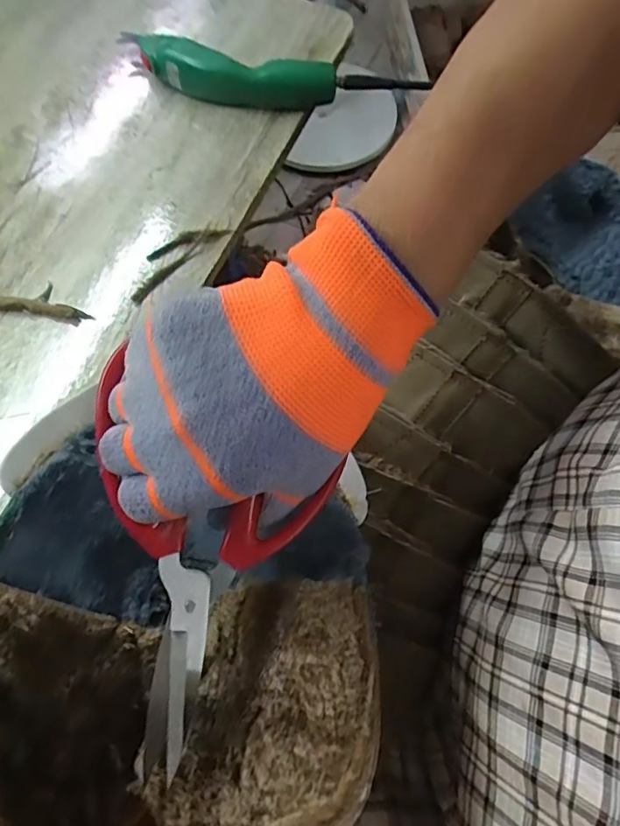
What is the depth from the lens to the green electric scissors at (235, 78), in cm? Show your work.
Opposite edges: (118, 40), (336, 78)
Real size parallel to the image plane ≈ 23.6 cm
Size in pixels = sqrt((336 - 118)^2 + (78 - 40)^2) = 221 px
Focal length ≈ 550 px
Depth = focal length * real size / size in pixels = 550 * 23.6 / 221 = 58.7 cm
